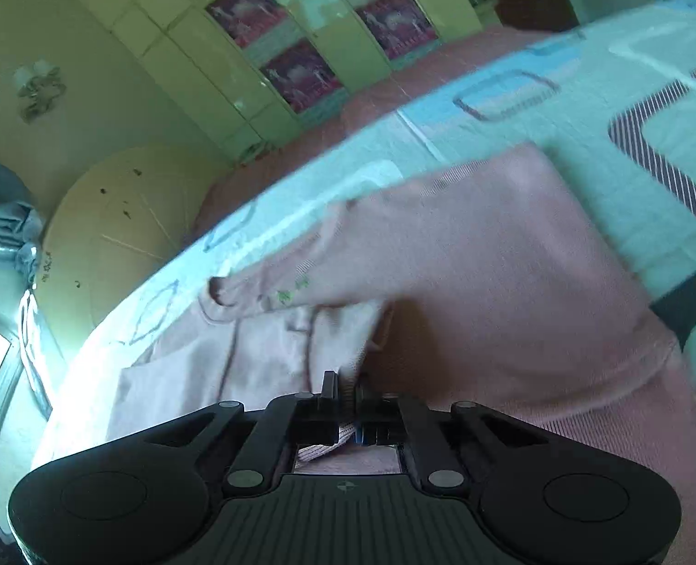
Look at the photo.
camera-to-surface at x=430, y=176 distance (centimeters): 27.7
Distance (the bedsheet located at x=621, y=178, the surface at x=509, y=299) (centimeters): 13.1
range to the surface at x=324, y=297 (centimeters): 25.4
